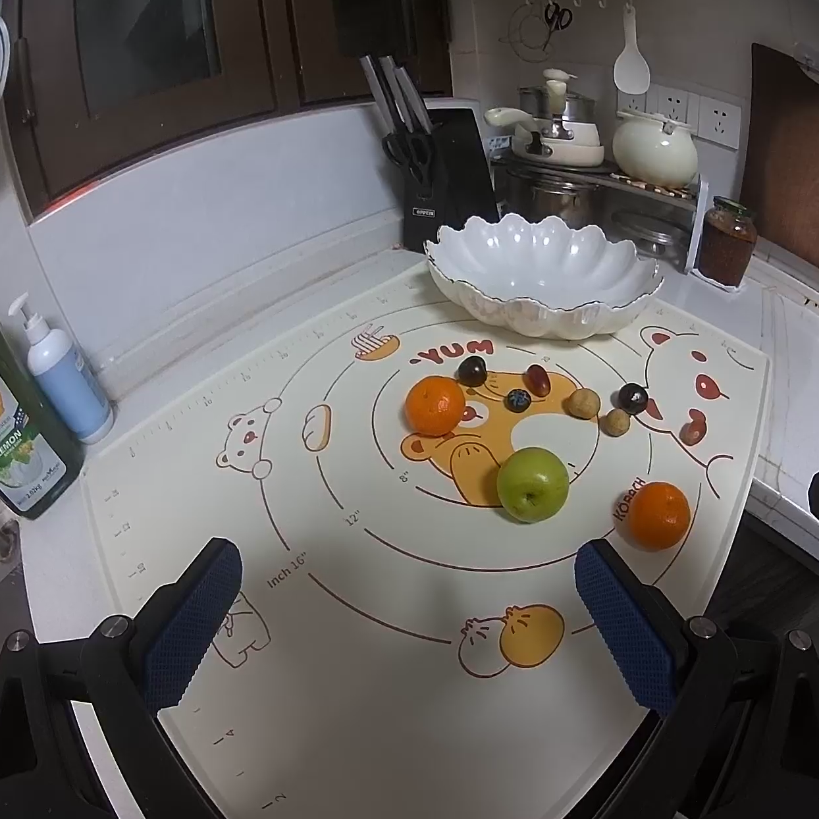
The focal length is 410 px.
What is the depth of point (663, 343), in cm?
39.7
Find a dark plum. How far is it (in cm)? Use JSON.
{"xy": [471, 369], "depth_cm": 35.6}
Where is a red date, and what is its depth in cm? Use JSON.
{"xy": [693, 432], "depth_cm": 28.7}
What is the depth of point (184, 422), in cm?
37.1
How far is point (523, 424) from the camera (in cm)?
32.9
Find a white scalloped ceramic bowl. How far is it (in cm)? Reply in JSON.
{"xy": [538, 279], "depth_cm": 50.0}
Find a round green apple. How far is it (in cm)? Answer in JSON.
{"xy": [532, 484], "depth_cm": 24.2}
